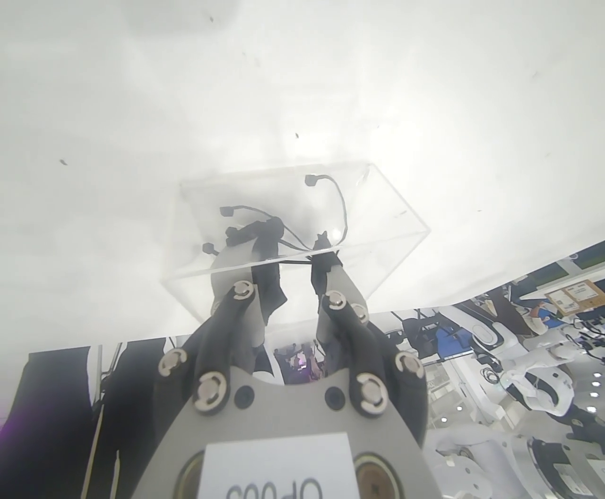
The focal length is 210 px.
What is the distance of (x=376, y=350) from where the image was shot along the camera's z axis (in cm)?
7.2

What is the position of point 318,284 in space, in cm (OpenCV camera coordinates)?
(1.5, 2.0, 11.6)

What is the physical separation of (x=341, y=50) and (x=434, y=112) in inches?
2.04

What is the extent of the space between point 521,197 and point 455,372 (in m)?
6.671

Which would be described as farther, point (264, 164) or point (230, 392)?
point (264, 164)

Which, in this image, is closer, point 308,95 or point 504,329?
point 308,95

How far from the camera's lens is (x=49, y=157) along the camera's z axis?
6.6 centimetres

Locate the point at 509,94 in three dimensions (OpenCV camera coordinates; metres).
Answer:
(0.094, -0.066, 0.091)

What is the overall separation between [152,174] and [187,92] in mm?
33

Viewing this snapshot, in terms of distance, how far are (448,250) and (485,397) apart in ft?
21.651

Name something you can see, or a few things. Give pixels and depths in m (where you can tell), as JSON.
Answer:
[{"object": "white table", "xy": [331, 71], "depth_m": 0.067}, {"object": "clear box", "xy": [378, 264]}]

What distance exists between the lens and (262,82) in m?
0.065

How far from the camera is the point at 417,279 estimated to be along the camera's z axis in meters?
0.282

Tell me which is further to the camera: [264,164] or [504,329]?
[504,329]

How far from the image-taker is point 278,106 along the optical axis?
0.234ft

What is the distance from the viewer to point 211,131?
7.3 centimetres

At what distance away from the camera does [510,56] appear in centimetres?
7.8

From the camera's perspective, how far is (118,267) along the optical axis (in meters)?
0.114
